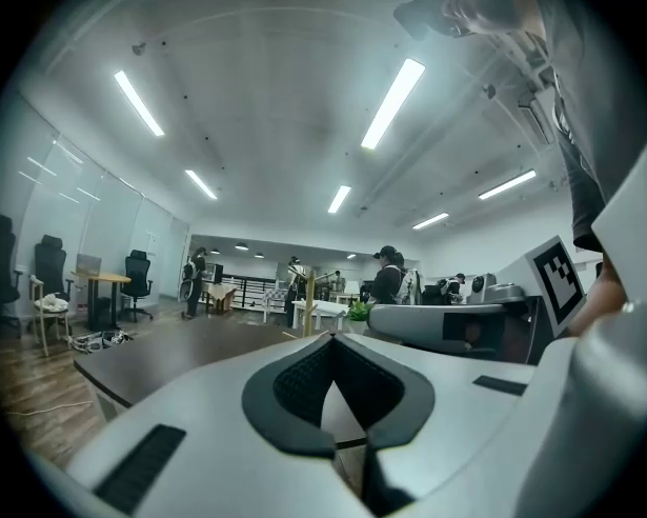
Input: Measure how far pixel (274, 253) and pixel (426, 155) are from each other. I need it in meters.
Output: 5.3 m
Input: Find the real distance, not the image one, between pixel (259, 213) and pixel (471, 259). I need it in meters.
Output: 6.5 m
Input: Work out how much farther pixel (274, 253) lies from the camera than pixel (220, 161) does. I need it in meters.
Output: 2.5 m
Input: Pixel (426, 155) is how far from the camera? I need it in meters.
Output: 2.4 m
Input: From where the camera sits, does pixel (393, 156) lie nearer than pixel (471, 259)? (Y/N)
Output: Y
Input: Work out how far pixel (259, 213) is from the camera's viewpoint. I need it in meters.
Output: 4.7 m
Input: What distance is there between pixel (449, 158) and pixel (220, 161)? I need it in meters.
Output: 5.1 m
Input: the depth at pixel (449, 158)? I need it in meters.
Output: 2.2 m
